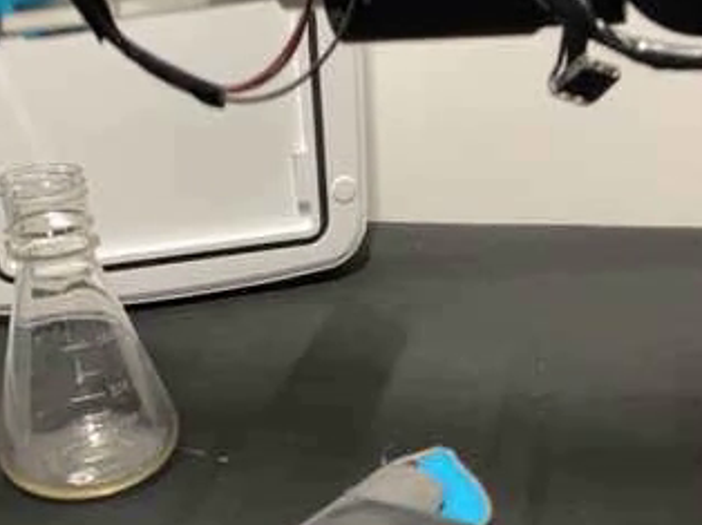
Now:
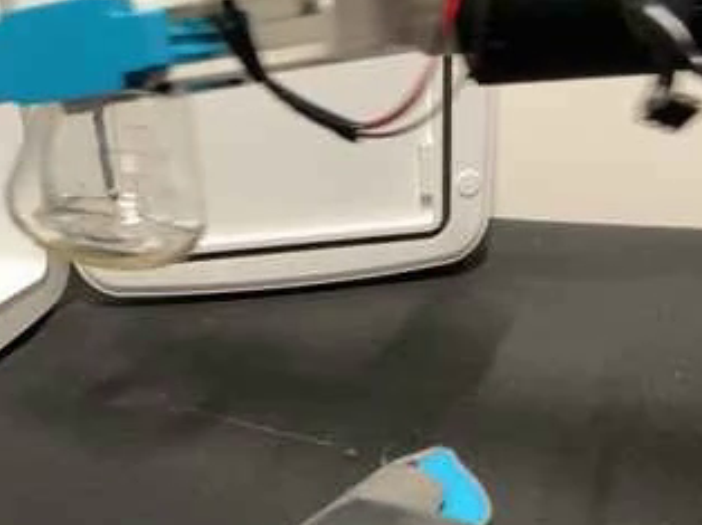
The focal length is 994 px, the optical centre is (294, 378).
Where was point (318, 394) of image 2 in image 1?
[199, 403]
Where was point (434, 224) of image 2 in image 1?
[313, 230]
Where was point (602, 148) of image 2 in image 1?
[477, 150]
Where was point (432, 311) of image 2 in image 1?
[316, 316]
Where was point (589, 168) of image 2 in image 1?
[466, 170]
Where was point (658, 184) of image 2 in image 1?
[532, 183]
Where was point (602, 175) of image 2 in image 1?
[479, 176]
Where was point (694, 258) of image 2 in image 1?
[567, 253]
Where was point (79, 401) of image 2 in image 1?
out of view
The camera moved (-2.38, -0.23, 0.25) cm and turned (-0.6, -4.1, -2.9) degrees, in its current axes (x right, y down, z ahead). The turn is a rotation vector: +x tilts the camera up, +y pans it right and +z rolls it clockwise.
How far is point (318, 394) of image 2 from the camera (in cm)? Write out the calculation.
Same point in image 1: (199, 403)
Lens distortion: small
Corrected for the turn = (199, 403) rotated by (0.6, 4.1, 2.9) degrees = (270, 389)
Parallax in x = 270 - 318 = -48 px
Pixels from centre = 270 - 294 = -24 px
Depth = (focal length * move right - pixels from centre * move ahead) / parallax = (994 * (-2.38) - (-24) * 0.25) / (-48) = (-2365.72 - (-6)) / (-48) = -2359.72 / (-48) = 49.2 cm
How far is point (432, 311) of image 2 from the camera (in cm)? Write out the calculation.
Same point in image 1: (316, 316)
Lens distortion: small
Corrected for the turn = (316, 316) rotated by (0.6, 4.1, 2.9) degrees = (391, 308)
Parallax in x = 391 - 432 = -41 px
Pixels from centre = 391 - 294 = 97 px
Depth = (focal length * move right - pixels from centre * move ahead) / parallax = (994 * (-2.38) - 97 * 0.25) / (-41) = (-2365.72 - 24.25) / (-41) = -2389.97 / (-41) = 58.3 cm
